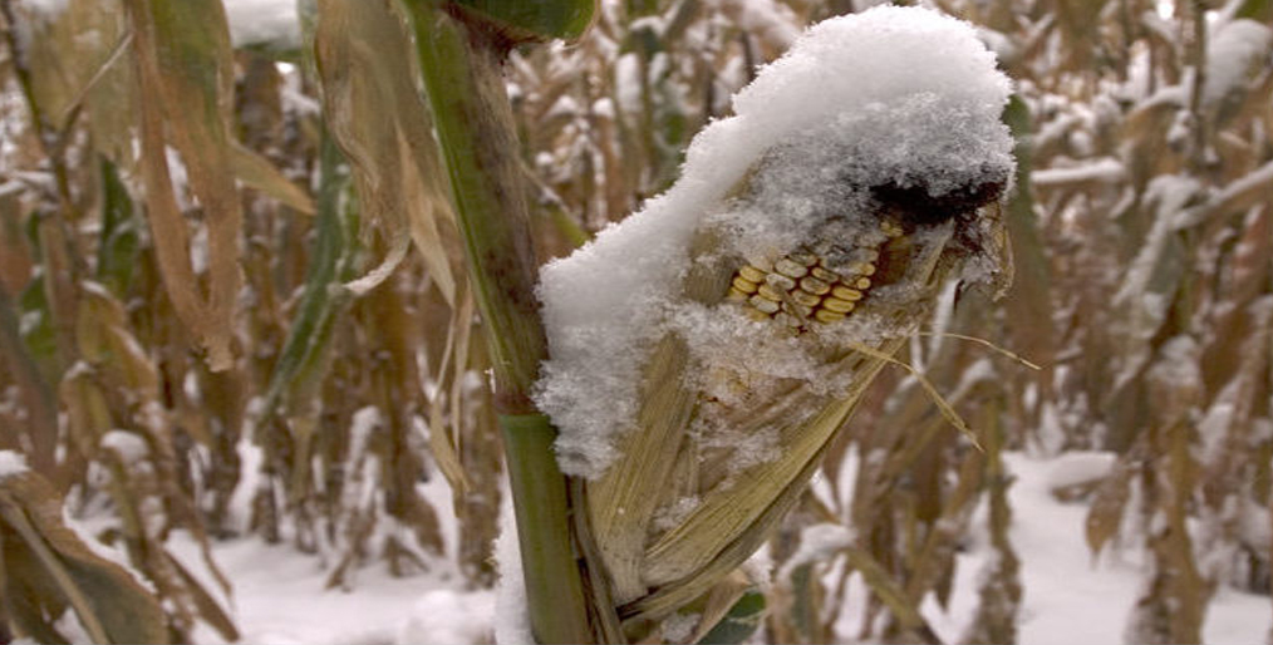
The ear of corn: how wide in cm?
7.2 centimeters.
Please tell me the depth of the ear of corn as seen from the camera. In cm, please.
53.8 centimeters.
